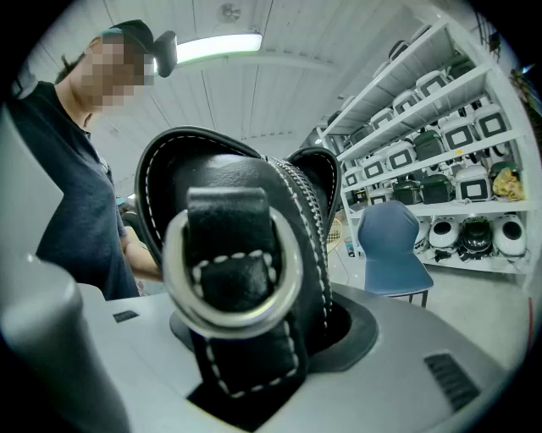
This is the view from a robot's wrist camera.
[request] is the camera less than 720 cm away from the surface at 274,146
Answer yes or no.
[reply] yes
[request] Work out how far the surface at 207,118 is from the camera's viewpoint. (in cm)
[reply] 193.6 cm
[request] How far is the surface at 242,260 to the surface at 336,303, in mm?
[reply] 61 mm
